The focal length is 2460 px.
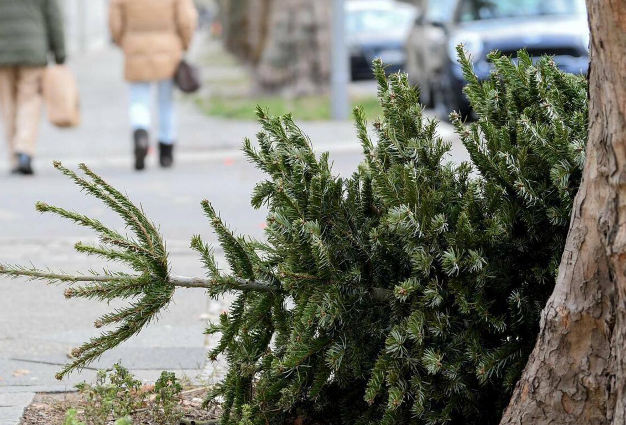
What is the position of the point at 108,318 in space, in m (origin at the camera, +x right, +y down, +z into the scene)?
(-0.53, 0.28, 6.44)

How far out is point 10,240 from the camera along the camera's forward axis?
1567 centimetres

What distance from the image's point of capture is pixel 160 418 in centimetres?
721

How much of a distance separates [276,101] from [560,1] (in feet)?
21.1

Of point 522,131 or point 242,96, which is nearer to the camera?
point 522,131

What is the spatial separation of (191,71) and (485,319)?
1650 centimetres

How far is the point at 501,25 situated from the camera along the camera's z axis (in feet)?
95.5

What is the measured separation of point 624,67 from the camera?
533 centimetres

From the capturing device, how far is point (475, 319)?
6527 millimetres

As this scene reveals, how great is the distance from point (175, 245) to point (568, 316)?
9.38 meters

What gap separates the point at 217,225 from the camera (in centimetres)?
681

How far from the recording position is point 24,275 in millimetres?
6483

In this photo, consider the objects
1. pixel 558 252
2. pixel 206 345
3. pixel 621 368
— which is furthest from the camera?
pixel 206 345

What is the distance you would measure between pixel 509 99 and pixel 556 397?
1.36 metres

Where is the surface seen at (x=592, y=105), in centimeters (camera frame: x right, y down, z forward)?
(66, -25, 585)

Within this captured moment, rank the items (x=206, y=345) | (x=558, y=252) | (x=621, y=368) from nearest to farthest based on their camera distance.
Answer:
(x=621, y=368) → (x=558, y=252) → (x=206, y=345)

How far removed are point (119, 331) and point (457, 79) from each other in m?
22.1

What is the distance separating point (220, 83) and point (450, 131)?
2326cm

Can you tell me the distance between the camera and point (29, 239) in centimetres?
1578

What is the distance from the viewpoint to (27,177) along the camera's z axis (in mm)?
22373

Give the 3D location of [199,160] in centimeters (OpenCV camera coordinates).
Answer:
(-114, -53, 2492)

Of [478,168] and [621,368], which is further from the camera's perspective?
[478,168]

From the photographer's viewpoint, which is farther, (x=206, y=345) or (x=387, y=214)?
(x=206, y=345)
